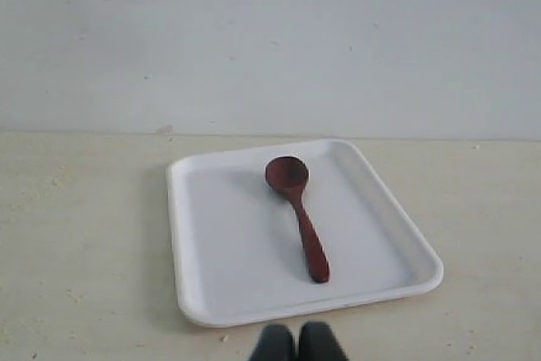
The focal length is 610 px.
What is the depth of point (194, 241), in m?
0.504
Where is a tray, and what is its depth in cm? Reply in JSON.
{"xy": [230, 244], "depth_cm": 50.1}
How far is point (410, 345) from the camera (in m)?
0.399
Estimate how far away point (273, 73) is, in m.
0.642
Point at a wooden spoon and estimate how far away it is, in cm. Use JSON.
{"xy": [300, 213], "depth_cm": 52.8}
